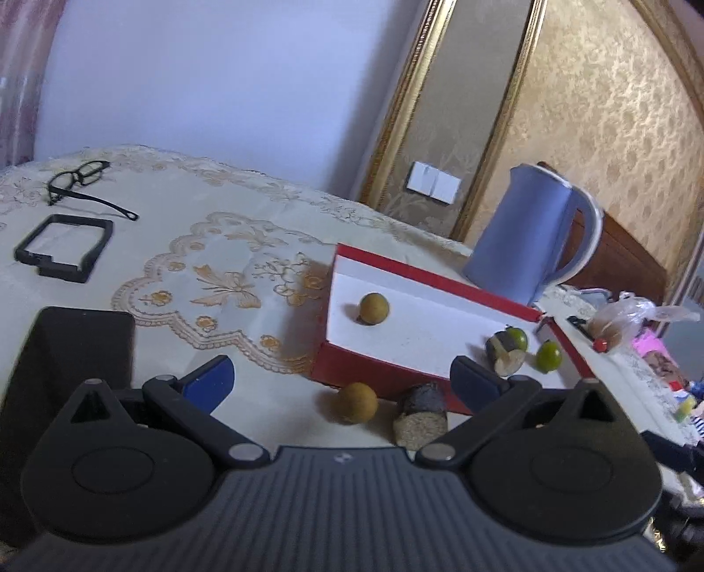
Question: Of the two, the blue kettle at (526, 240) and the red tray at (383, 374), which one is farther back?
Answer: blue kettle

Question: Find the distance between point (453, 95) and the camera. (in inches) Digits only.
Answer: 33.9

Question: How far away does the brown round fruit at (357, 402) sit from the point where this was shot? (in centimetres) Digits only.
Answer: 18.6

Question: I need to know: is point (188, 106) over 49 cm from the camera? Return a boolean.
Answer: true

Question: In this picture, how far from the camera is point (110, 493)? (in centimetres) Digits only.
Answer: 3.8

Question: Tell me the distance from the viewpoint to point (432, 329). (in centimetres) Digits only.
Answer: 33.1

